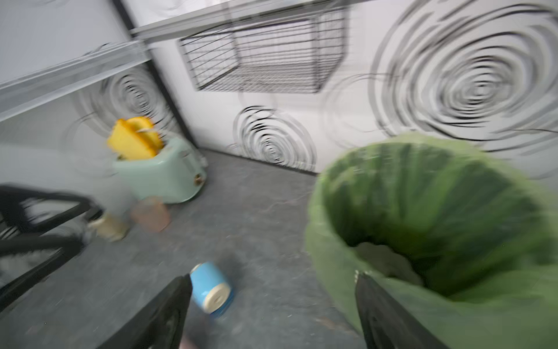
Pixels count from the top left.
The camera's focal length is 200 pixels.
the green-bagged bin @ (422,211) depth value (metres) = 0.284
side shift to align with the green-bagged bin @ (422,211) (metres; positive means right) = 0.216
